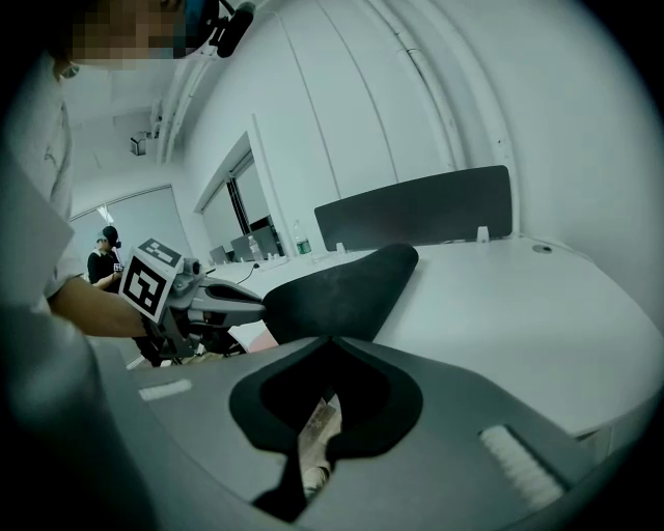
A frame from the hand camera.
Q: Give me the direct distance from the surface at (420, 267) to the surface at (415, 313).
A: 203 mm
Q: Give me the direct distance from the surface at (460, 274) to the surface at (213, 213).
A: 2714 mm
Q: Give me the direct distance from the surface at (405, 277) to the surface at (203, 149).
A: 2350 mm
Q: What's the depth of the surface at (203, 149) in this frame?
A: 1289 mm
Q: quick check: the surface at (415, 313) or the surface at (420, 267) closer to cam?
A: The surface at (415, 313)
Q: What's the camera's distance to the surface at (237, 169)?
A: 1329 mm
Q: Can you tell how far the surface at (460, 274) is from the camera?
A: 328 mm
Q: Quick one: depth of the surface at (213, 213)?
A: 1922 mm
